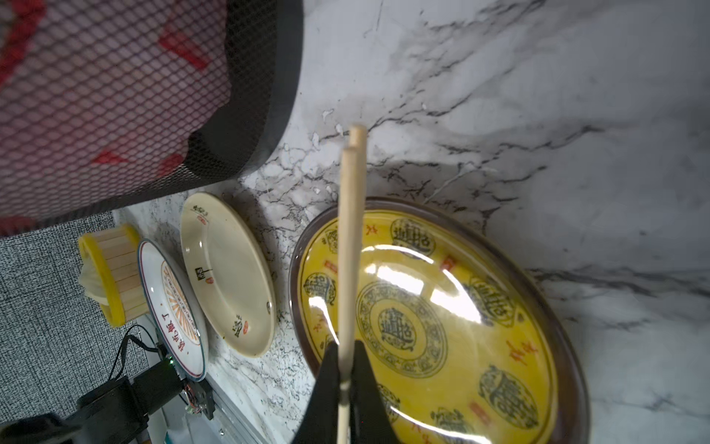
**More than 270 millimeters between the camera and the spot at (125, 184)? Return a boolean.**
false

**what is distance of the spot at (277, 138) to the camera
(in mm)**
approximately 167 millimeters

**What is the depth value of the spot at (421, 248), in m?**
approximately 0.115 meters

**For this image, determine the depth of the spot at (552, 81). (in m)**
approximately 0.086 meters

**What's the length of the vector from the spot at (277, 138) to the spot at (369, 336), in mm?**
approximately 135 millimeters

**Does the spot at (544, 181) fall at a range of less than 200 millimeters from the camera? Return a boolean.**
true

